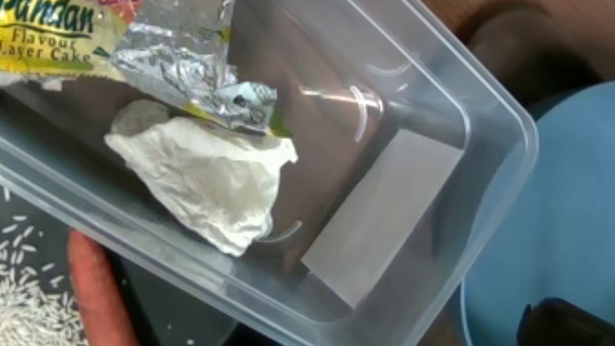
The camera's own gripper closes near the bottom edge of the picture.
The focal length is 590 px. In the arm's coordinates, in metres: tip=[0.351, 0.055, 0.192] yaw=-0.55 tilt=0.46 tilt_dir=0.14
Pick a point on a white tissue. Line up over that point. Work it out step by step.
White tissue: pixel (206, 166)
Spot straight below the gripper: (88, 129)
Gap right in the image ≈ 0.047 m
Gap up in the image ≈ -0.013 m
Image right, in the arm's axes = (cos(yaw), sin(yaw)) = (cos(-0.55), sin(-0.55)) = (0.853, -0.523)
Image up, in the arm's axes = (-sin(yaw), cos(yaw)) = (0.523, 0.853)
Move = gap right * image right + gap up * image up = 0.047 * (0.853, -0.523) + (-0.013) * (0.523, 0.853) = (0.033, -0.036) m
Goal = tip + move = (0.351, 0.055) + (0.033, -0.036) = (0.384, 0.019) m
Length of the move = sqrt(0.033^2 + (-0.036)^2) = 0.049 m
Lined up before moving (within 0.02 m)? 0.049 >= 0.02, so no
